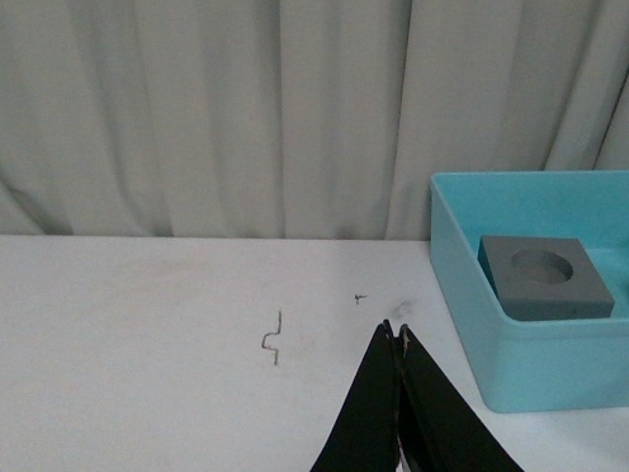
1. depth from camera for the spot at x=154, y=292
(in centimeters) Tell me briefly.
From where the picture was taken, the spot at x=154, y=292 is about 52.6 centimeters away.
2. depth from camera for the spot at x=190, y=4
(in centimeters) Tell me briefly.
From where the picture was taken, the spot at x=190, y=4 is about 43.9 centimeters away.
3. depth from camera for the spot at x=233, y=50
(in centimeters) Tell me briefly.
From where the picture was taken, the spot at x=233, y=50 is about 47.3 centimeters away.
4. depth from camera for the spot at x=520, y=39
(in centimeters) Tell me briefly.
From where the picture was taken, the spot at x=520, y=39 is about 46.4 centimeters away.
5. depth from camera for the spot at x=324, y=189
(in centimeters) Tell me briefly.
From where the picture was taken, the spot at x=324, y=189 is about 55.7 centimeters away.
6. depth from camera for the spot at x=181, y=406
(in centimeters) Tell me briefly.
From where the picture was taken, the spot at x=181, y=406 is about 40.8 centimeters away.
